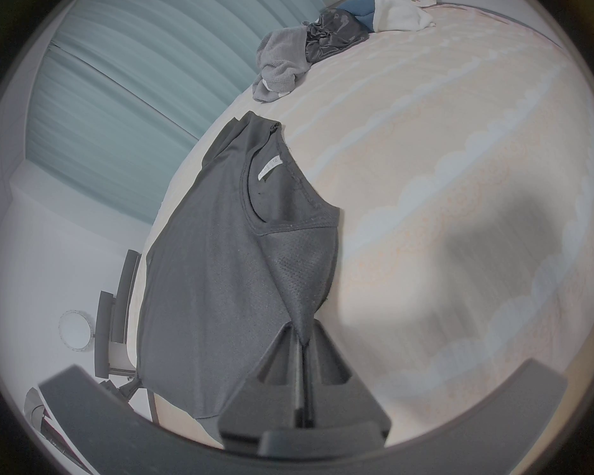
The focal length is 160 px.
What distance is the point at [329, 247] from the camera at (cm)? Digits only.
9.1

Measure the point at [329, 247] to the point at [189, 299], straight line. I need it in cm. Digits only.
17.9

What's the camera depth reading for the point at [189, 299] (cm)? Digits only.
16.8

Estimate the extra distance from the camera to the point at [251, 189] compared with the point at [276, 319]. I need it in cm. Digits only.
7.9

